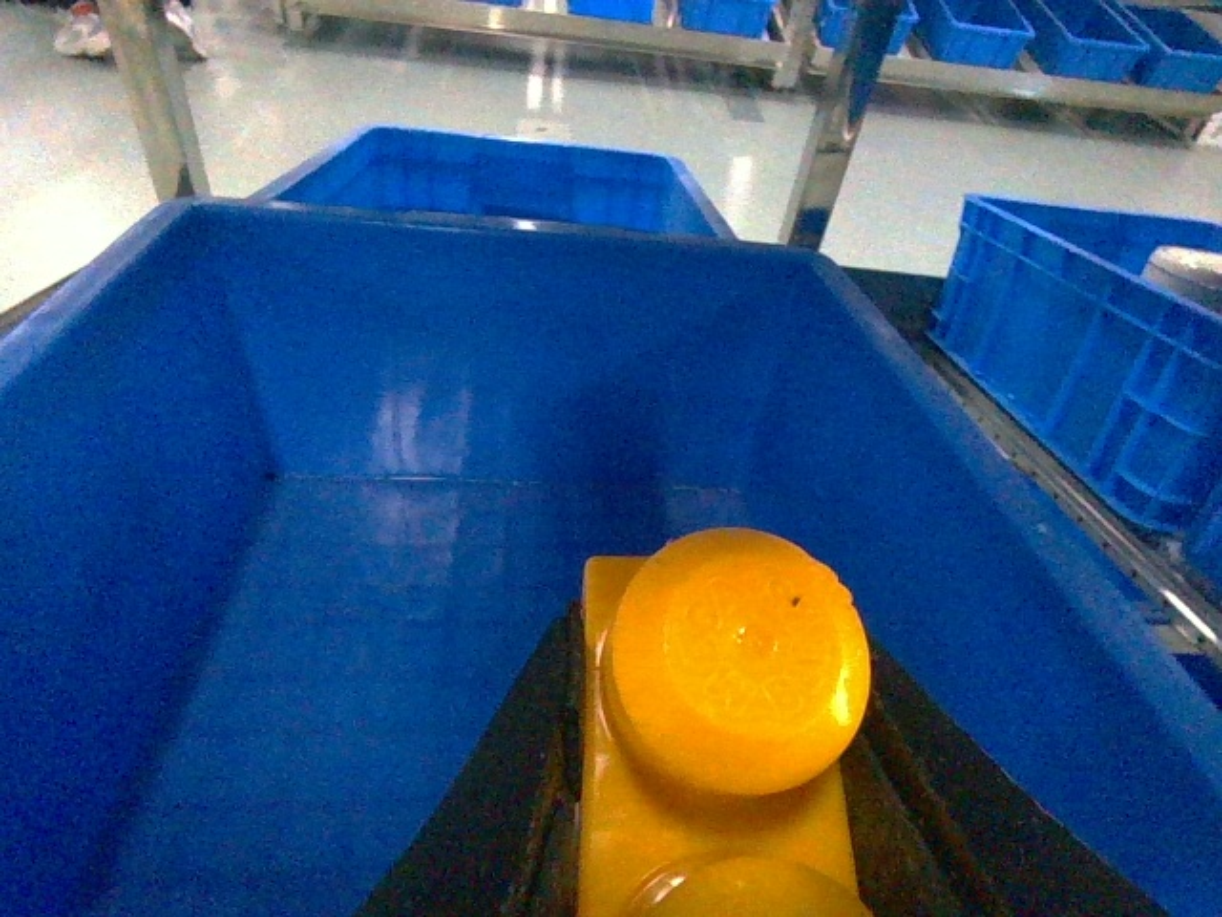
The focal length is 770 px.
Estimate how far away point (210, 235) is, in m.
0.394
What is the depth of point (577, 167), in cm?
83.1
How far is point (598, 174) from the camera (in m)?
0.835
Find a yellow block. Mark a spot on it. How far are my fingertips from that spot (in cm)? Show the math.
Where the fingertips would meet: pixel (694, 649), depth ≈ 10.0 cm
Yellow block: pixel (724, 669), depth ≈ 7.0 cm
Ahead = object depth − fingertip depth = 7.0 − 10.0 = -3.0 cm
Right of the fingertips ≈ 0.0 cm
Down from the fingertips ≈ -0.5 cm
Total distance = √(ahead² + right² + down²) = √((-3.0)² + 0.0² + (-0.5)²) = 3.0 cm
